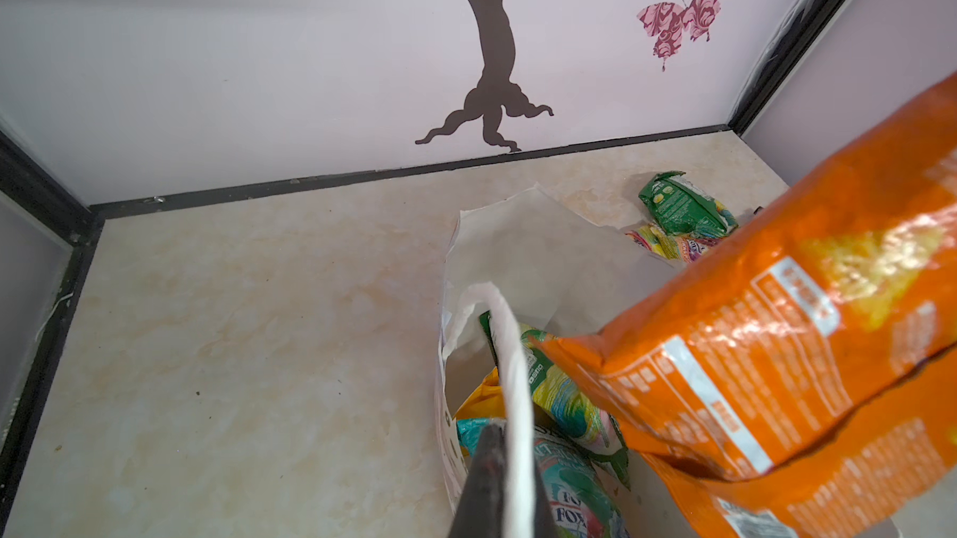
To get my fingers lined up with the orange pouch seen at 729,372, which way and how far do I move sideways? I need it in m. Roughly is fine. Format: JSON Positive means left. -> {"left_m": -0.05}
